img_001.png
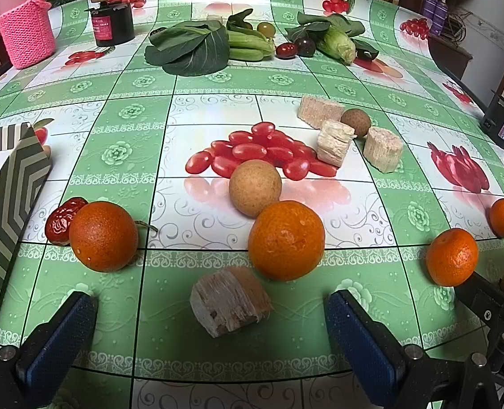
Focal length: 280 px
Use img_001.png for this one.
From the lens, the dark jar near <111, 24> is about twenty-six centimetres away.
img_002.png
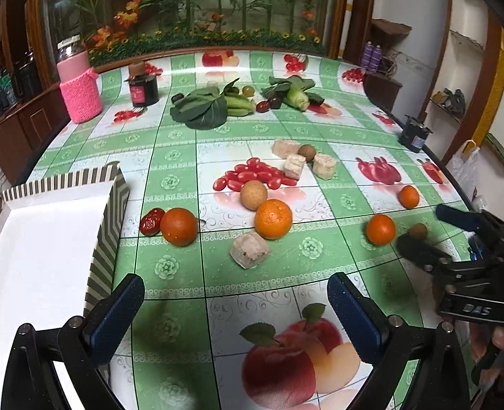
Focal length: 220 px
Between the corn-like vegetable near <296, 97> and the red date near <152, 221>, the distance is thirty-three centimetres.
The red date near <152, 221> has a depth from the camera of seventeen centimetres.
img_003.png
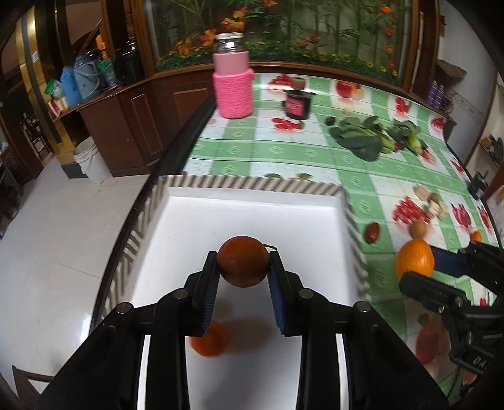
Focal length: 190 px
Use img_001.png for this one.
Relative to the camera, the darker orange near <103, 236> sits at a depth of nine centimetres.
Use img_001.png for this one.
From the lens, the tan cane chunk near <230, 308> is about nine centimetres away.
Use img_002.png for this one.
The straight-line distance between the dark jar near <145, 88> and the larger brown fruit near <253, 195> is thirty-two centimetres.
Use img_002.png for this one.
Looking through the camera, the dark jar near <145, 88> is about thirty-three centimetres away.
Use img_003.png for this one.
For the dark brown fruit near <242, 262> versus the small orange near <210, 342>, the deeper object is the small orange.
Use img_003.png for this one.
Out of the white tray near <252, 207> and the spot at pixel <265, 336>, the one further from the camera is the white tray near <252, 207>.
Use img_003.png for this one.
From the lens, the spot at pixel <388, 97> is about thirty-eight centimetres away.
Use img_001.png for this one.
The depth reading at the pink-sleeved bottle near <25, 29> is twenty-two centimetres.
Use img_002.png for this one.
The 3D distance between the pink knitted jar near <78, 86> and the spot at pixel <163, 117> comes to nineteen centimetres.
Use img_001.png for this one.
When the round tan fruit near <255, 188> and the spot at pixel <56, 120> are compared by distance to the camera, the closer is the round tan fruit near <255, 188>.
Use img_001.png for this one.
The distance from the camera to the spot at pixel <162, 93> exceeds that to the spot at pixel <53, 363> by fifteen centimetres.
